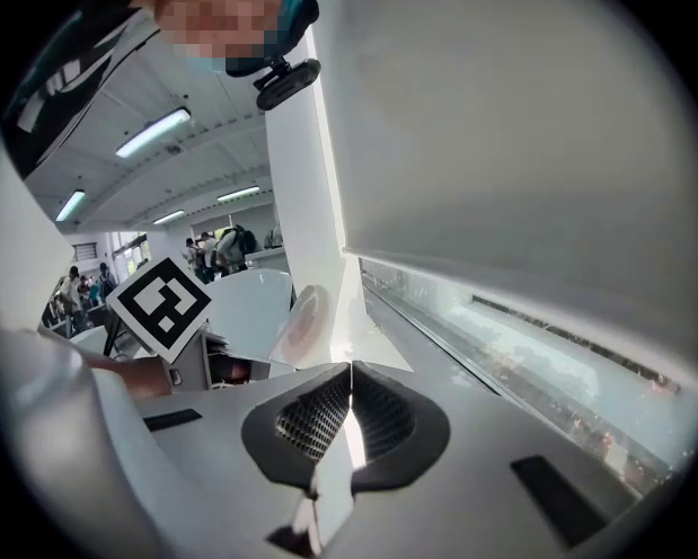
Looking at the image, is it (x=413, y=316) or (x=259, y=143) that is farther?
(x=259, y=143)

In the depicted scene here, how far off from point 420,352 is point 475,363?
0.431 ft

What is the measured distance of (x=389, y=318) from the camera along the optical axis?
23.08 inches

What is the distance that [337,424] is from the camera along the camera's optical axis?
8.7 cm

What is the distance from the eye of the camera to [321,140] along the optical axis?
0.408 meters

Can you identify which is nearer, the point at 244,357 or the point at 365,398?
the point at 365,398

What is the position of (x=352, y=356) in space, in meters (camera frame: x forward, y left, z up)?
(0.490, -0.010, -0.233)

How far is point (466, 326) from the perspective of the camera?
0.439 metres

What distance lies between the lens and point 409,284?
763 mm

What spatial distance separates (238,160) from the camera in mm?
2779

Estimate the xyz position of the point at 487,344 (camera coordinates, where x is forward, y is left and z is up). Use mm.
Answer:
(342, -343, -163)

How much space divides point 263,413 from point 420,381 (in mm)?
73

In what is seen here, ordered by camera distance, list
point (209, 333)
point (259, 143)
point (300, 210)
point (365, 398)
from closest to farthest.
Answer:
1. point (365, 398)
2. point (209, 333)
3. point (300, 210)
4. point (259, 143)

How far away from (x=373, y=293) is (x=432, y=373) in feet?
1.818

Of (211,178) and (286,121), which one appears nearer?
(286,121)

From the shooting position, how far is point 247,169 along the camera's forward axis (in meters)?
3.238

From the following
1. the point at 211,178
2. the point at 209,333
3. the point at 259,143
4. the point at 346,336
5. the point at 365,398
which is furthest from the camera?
the point at 211,178

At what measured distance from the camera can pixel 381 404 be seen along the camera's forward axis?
0.074m

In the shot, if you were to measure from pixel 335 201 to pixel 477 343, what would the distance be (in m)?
0.532

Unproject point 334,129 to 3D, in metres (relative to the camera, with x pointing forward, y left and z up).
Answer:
(0.343, 0.037, 0.377)

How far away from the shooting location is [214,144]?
2015 mm

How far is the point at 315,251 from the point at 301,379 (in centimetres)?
42.7

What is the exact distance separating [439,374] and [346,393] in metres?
0.304
